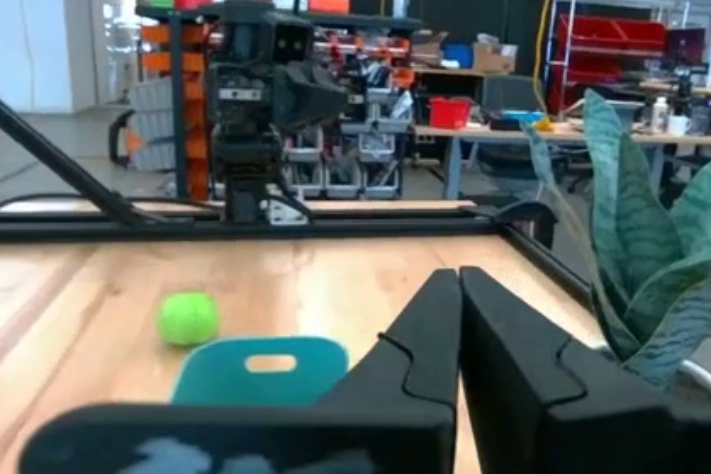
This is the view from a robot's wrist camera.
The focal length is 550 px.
### If a photographer sorted just the potted plant and the round lime-green fruit at (189,320) into near and far layers, would the potted plant go in the background or the foreground?
the foreground

### If the arm carries something sideways from the round lime-green fruit at (189,320) to the potted plant, which direction does it move across the picture, right or left?
right

### Placing cropped thumbnails of the round lime-green fruit at (189,320) and the potted plant side by side in their original left-to-right order, which would be at the left end, the potted plant or the round lime-green fruit at (189,320)?
the round lime-green fruit

